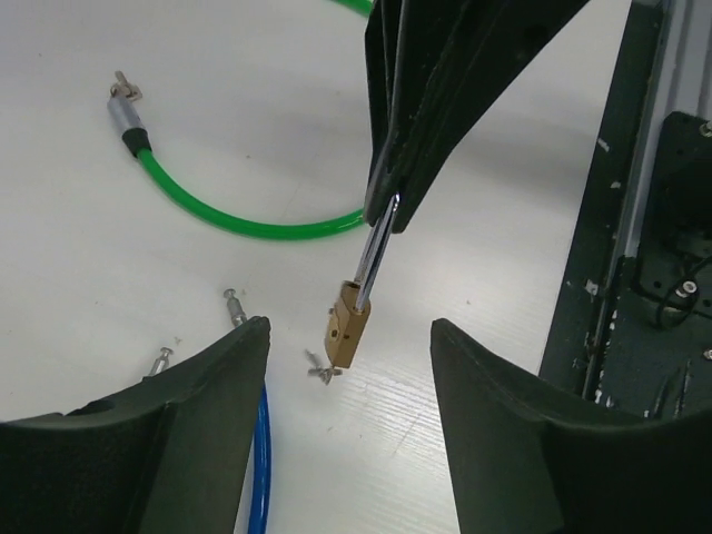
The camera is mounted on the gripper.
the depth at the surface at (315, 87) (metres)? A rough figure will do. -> 0.42m
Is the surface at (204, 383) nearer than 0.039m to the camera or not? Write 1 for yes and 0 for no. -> 0
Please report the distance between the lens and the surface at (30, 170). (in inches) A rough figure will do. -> 15in
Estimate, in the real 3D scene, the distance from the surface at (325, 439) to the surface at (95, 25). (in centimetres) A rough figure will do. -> 47cm
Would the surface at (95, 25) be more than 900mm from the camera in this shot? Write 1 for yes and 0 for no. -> 0
